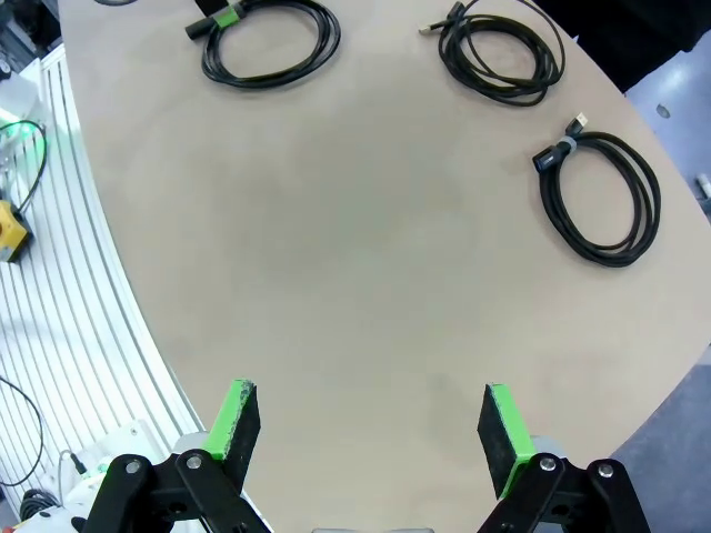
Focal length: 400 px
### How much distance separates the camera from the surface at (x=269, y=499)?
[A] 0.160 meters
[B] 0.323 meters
B

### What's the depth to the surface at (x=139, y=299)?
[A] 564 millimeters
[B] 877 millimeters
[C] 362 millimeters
C

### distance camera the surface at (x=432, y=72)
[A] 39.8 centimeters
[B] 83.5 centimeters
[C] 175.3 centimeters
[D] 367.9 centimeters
A

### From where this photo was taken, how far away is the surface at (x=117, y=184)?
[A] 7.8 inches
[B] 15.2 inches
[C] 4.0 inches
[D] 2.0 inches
B

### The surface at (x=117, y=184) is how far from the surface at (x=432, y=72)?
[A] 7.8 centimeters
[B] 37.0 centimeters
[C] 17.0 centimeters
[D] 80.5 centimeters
B

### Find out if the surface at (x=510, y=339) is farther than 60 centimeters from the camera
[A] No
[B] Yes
A

